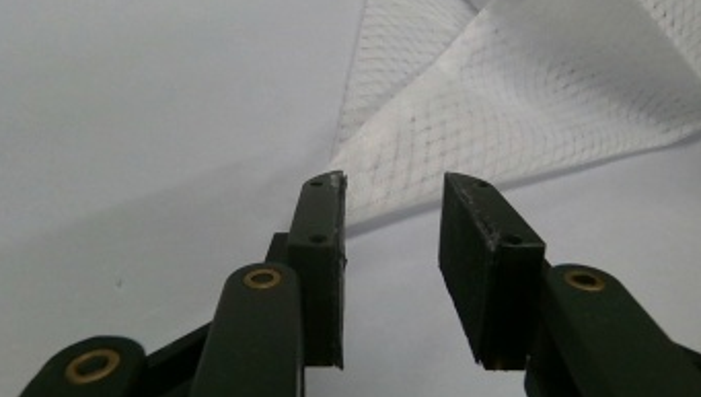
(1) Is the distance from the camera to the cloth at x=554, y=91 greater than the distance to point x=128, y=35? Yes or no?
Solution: yes
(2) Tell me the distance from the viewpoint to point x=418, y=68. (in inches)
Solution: approximately 7.9 in
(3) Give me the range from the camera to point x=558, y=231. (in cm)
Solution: approximately 18.6 cm
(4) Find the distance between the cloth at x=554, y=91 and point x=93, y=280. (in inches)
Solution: approximately 8.5 in
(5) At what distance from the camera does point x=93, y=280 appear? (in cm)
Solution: approximately 12.0 cm
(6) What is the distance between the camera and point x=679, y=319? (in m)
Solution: approximately 0.188 m
